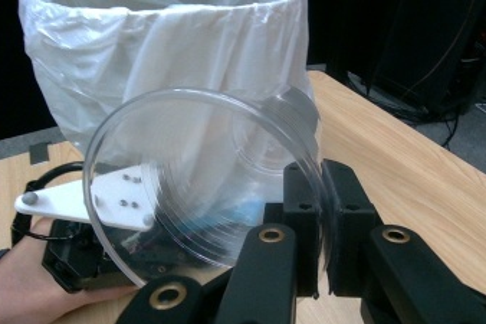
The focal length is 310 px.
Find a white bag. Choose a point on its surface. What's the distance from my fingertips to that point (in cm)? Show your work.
Where the fingertips would meet: pixel (308, 190), depth ≈ 11.2 cm
White bag: pixel (114, 49), depth ≈ 17.1 cm
Forward = object depth - fingertip depth = 17.1 - 11.2 = 5.9 cm
Right of the fingertips ≈ -10.2 cm
Down from the fingertips ≈ -7.4 cm
Distance = √(forward² + right² + down²) = √(5.9² + (-10.2)² + (-7.4)²) = 13.9 cm
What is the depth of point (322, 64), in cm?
161.4
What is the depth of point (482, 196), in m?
0.418
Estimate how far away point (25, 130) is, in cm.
115.0
